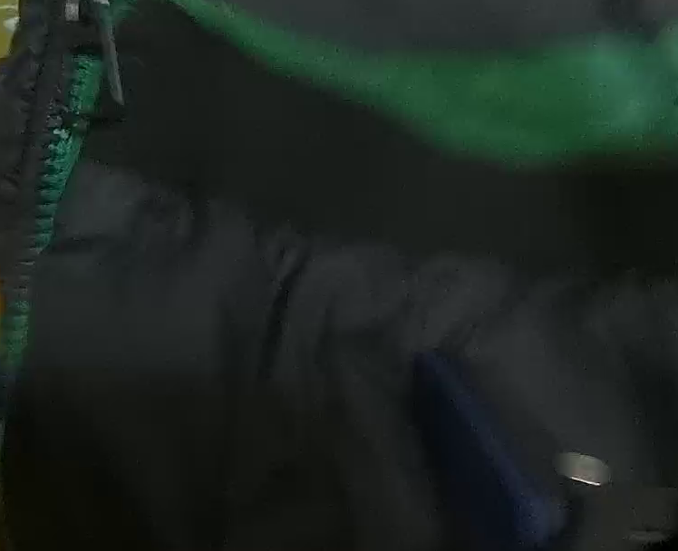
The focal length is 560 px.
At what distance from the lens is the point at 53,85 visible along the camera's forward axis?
0.142 metres

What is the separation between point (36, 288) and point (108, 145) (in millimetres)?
49

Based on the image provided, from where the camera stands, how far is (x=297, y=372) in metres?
0.157

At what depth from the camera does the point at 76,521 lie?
127mm

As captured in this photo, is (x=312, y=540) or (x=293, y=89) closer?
(x=312, y=540)

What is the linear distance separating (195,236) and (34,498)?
9.0 centimetres

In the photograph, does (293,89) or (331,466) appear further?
(293,89)

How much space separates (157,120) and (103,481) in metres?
0.108

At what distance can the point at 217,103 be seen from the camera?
16.6cm

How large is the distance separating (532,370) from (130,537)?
136 millimetres

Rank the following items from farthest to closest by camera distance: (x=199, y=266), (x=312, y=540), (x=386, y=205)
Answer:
(x=386, y=205) → (x=199, y=266) → (x=312, y=540)

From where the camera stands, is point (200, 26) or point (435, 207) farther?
point (435, 207)

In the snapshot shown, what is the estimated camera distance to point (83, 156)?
15.1 cm

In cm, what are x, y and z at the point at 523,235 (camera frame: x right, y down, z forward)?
(6.8, -1.3, 19.9)

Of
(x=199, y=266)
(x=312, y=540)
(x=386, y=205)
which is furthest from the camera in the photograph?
(x=386, y=205)

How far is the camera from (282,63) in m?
0.171

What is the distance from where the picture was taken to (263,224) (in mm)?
171

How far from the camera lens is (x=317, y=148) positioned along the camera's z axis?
177 mm

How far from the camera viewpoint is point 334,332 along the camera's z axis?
16.6 centimetres

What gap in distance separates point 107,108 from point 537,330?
0.530 ft

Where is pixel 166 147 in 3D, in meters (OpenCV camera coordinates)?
(-0.052, -0.039, 0.163)

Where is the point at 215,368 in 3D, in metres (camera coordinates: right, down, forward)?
(-0.033, 0.026, 0.150)

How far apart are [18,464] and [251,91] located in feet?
0.435
